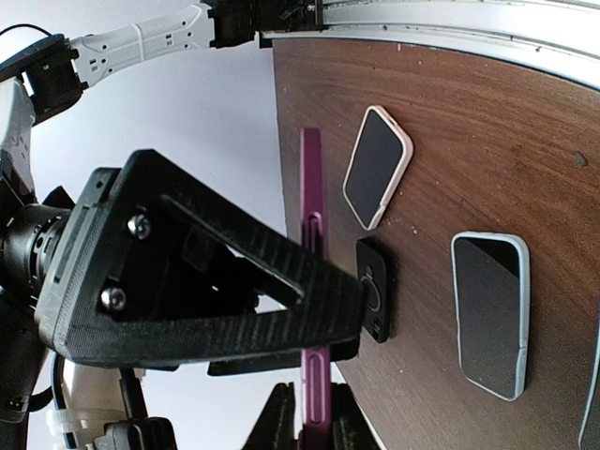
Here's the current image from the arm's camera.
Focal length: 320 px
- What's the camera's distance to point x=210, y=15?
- 34 centimetres
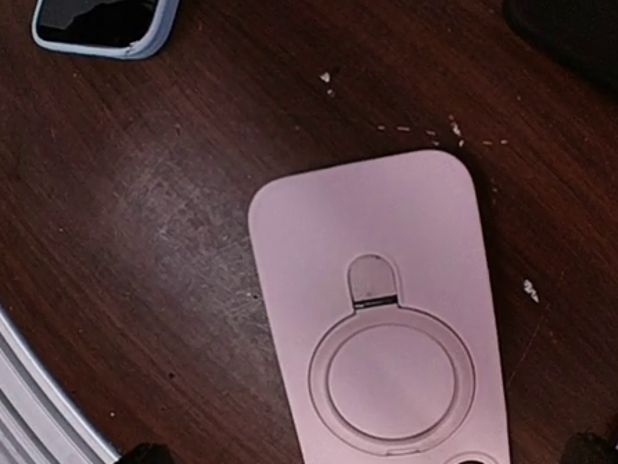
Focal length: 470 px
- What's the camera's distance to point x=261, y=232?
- 16 centimetres
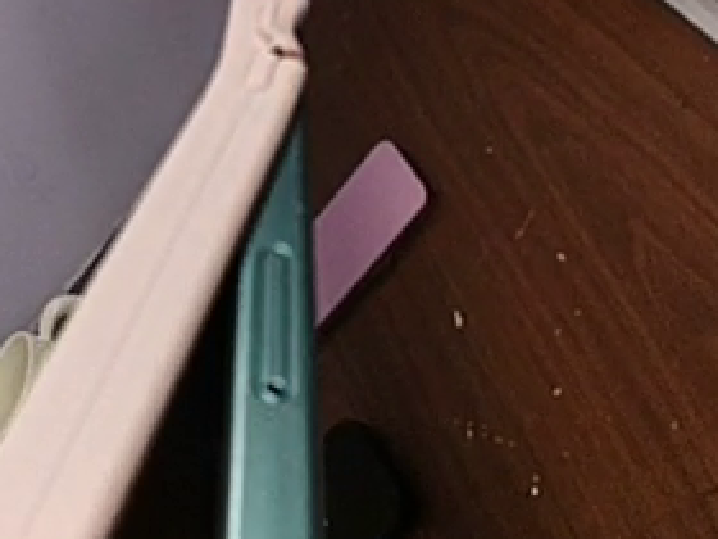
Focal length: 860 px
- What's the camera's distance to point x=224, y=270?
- 8 centimetres
